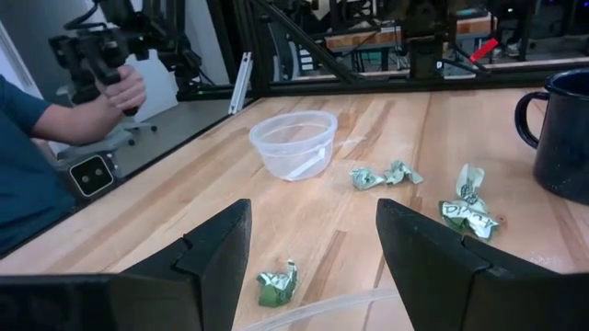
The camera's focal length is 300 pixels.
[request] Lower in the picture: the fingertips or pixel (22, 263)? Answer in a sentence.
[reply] In the picture, pixel (22, 263) appears lower than the fingertips.
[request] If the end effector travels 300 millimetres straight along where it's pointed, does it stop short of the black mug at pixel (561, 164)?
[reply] no
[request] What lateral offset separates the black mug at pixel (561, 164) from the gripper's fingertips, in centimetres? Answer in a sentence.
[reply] The arm's lateral step to align the jaws with the black mug at pixel (561, 164) is 21.7 centimetres right.
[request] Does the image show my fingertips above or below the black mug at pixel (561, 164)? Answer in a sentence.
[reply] The fingertips appear below the black mug at pixel (561, 164) in the image.
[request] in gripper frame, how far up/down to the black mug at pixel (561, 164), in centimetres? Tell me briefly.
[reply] Move 3.2 centimetres down.
